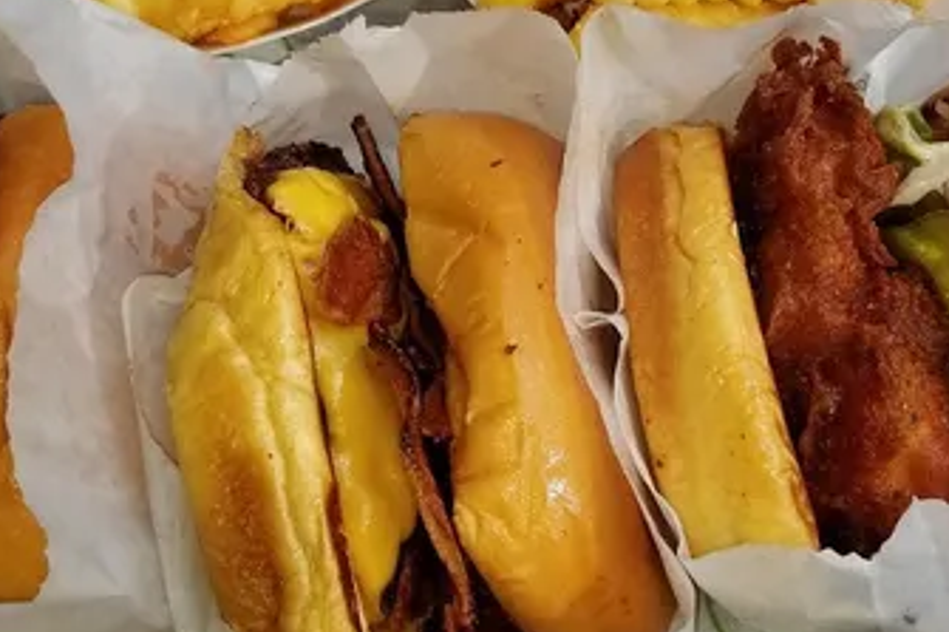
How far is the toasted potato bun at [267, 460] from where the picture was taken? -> 35.1 centimetres from the camera.
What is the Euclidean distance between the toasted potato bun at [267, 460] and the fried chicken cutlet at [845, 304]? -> They're about 9.4 centimetres apart.
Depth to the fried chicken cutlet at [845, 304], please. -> It's about 37.1 centimetres away.
